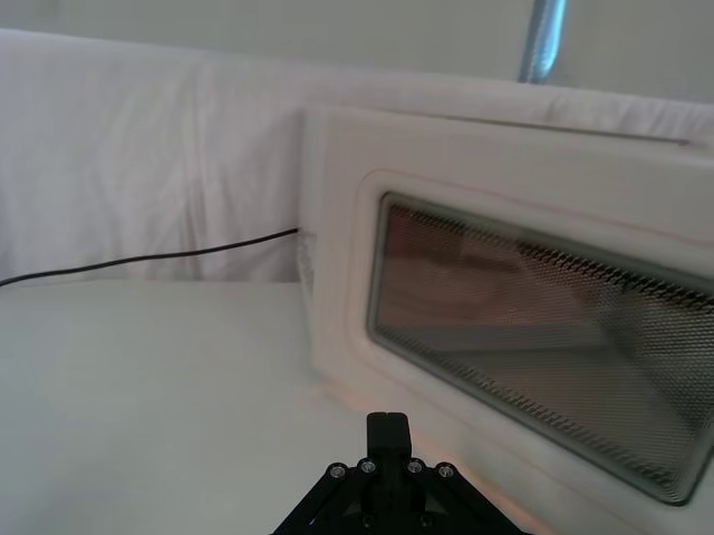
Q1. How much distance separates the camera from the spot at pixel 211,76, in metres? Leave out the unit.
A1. 0.583

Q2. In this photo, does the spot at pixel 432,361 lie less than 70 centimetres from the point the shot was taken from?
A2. Yes

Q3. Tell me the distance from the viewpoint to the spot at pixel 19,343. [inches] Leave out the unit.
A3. 17.8

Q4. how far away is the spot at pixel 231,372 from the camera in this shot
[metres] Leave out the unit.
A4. 0.443

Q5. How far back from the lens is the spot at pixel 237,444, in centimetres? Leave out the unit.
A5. 36.0

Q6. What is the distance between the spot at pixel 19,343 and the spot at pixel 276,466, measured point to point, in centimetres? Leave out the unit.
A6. 31.6

